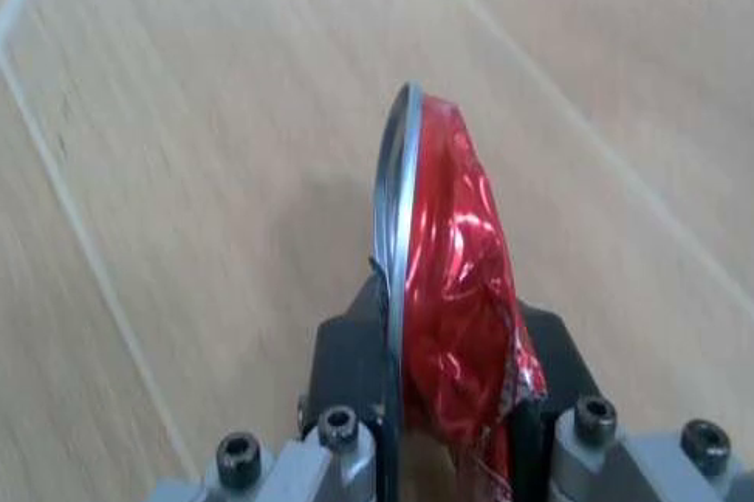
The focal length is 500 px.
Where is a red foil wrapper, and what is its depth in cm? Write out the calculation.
Position in the image: (469, 363)
Endpoints: (404, 327), (525, 327)
Size in pixels = 525 - 404 = 121 px
Physical size ≈ 2.5 cm
Distance = focal length · physical size / size in pixels = 500 · 2.5 / 121 = 10.3 cm
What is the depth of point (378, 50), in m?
0.196
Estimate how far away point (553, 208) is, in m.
0.172
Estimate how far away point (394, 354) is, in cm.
10.5
